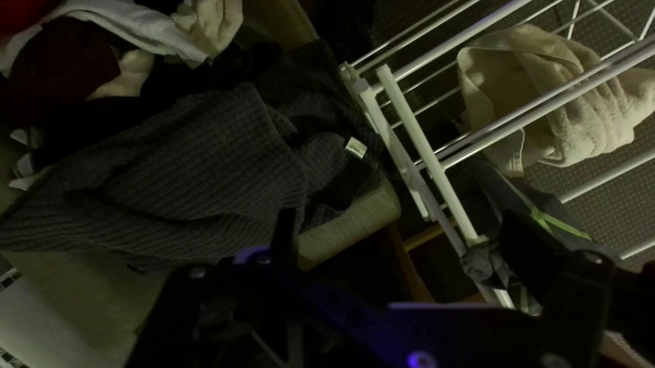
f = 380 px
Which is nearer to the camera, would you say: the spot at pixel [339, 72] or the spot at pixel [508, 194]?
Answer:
The spot at pixel [508, 194] is closer to the camera.
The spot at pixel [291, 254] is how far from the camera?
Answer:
The depth is 13.1 centimetres.
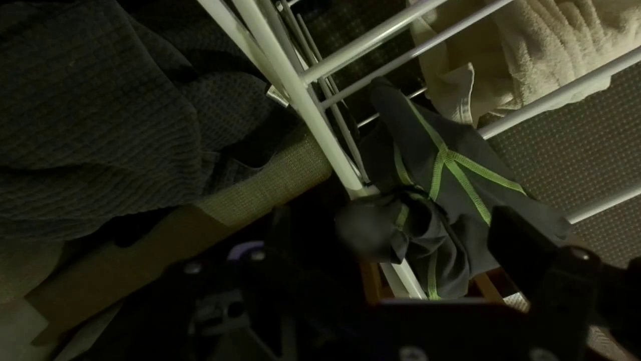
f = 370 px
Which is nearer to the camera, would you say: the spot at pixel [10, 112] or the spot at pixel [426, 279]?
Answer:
The spot at pixel [426, 279] is closer to the camera.
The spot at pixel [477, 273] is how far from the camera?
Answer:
The depth is 32.7 centimetres.
